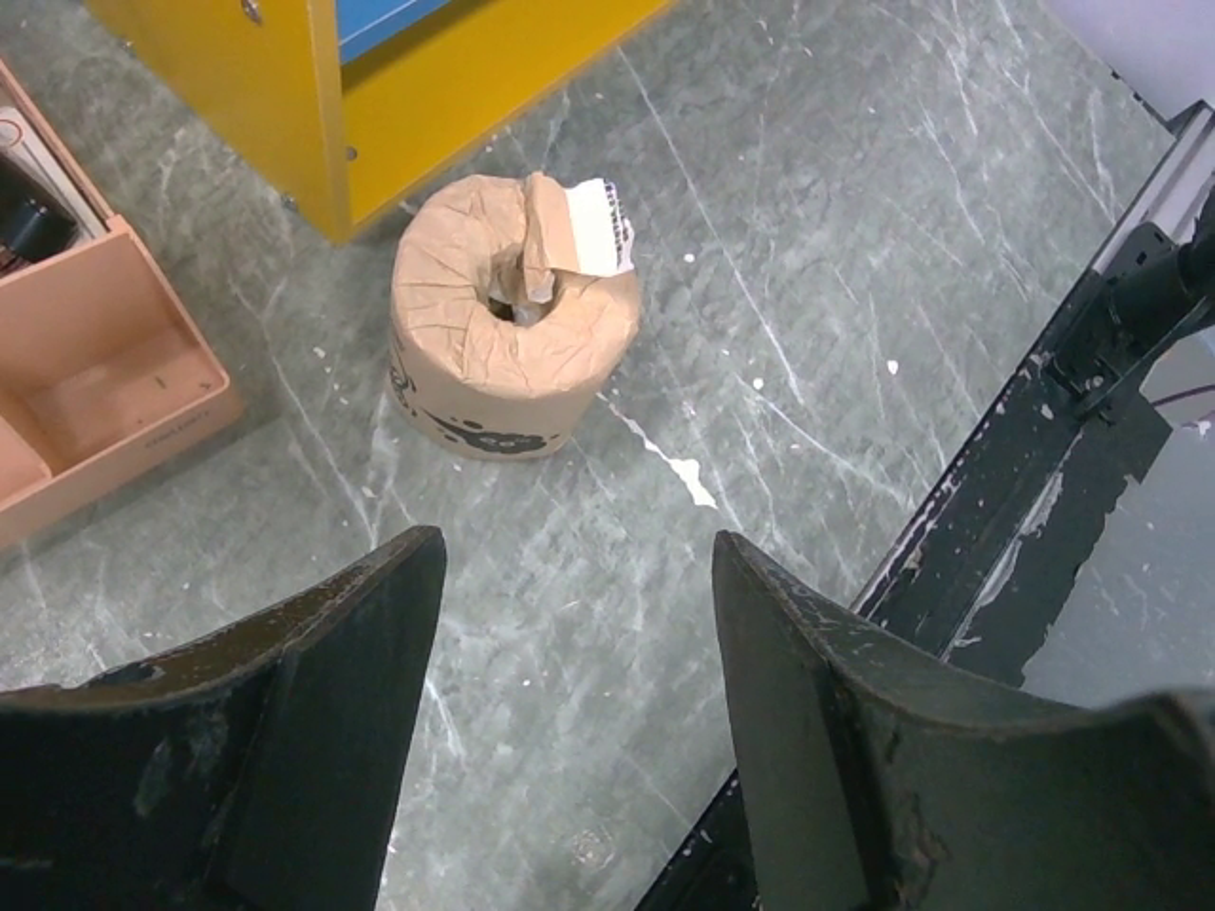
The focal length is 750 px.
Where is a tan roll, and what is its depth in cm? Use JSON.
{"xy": [496, 388], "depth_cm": 31.1}
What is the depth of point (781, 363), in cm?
48.7
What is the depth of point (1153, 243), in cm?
60.8
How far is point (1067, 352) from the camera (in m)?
0.55
